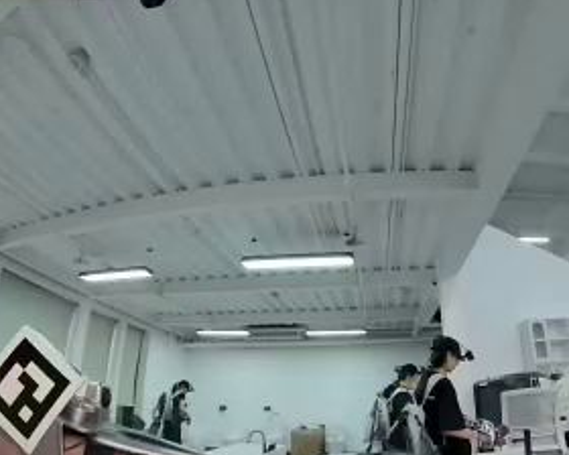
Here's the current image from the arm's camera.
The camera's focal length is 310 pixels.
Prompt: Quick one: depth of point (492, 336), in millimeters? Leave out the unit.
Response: 3241

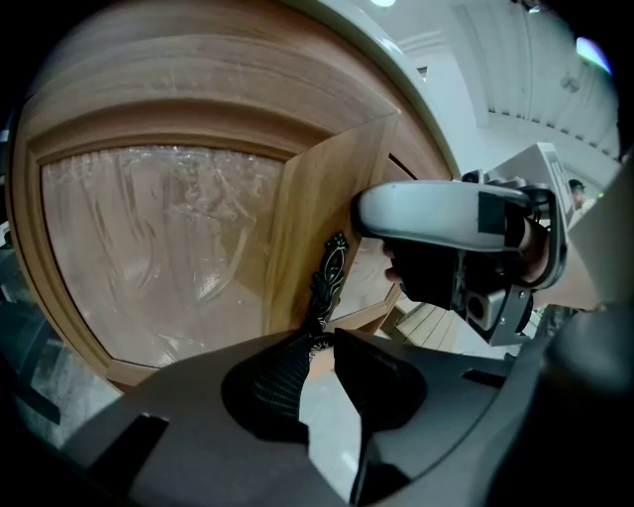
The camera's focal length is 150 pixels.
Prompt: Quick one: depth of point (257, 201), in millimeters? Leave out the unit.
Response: 86

